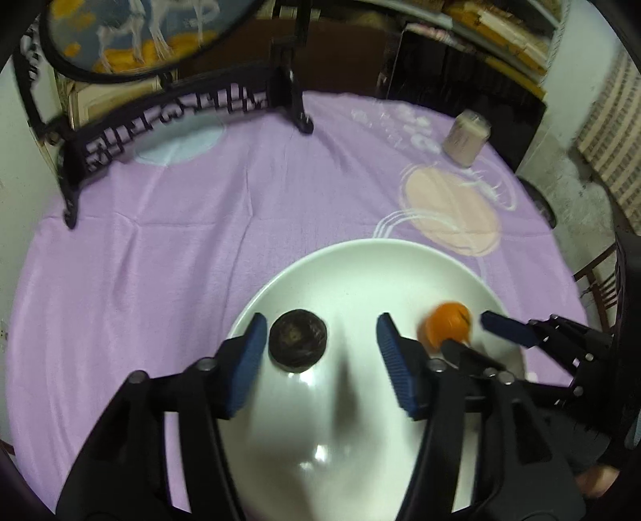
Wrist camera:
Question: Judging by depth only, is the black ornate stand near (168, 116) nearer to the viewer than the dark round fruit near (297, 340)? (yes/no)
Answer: No

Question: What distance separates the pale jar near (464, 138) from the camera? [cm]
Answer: The pale jar near (464, 138) sits about 31.9 centimeters away.

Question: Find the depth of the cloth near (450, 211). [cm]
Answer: Roughly 28.4 centimeters.

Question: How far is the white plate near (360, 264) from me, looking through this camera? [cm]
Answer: It's roughly 19.6 centimeters from the lens.

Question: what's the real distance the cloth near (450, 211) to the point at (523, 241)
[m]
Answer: ~0.143 meters

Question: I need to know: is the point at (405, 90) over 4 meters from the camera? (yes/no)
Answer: No

